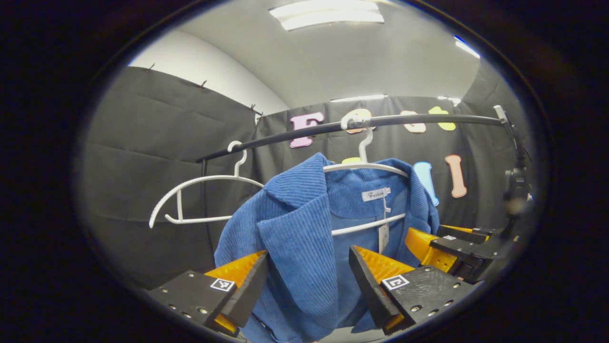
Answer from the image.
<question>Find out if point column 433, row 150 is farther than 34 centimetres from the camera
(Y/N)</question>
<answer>Y</answer>
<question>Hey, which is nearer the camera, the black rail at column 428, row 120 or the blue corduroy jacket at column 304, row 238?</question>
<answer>The blue corduroy jacket</answer>
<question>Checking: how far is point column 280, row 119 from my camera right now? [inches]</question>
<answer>Around 50.3 inches</answer>
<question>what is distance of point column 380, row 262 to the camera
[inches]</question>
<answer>Around 3.7 inches</answer>
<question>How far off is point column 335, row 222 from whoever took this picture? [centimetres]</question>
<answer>Around 20.8 centimetres</answer>
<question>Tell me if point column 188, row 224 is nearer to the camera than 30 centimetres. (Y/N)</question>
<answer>N</answer>
